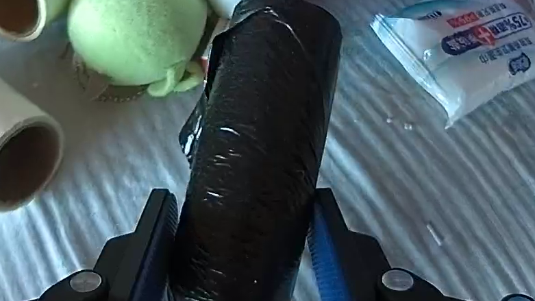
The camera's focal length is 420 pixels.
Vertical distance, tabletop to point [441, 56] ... 1.7 centimetres.
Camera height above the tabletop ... 16.9 centimetres.
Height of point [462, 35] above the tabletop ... 2.0 centimetres.
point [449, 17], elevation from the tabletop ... 2.0 centimetres.
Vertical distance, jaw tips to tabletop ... 4.2 centimetres.
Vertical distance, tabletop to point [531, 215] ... 0.0 centimetres.
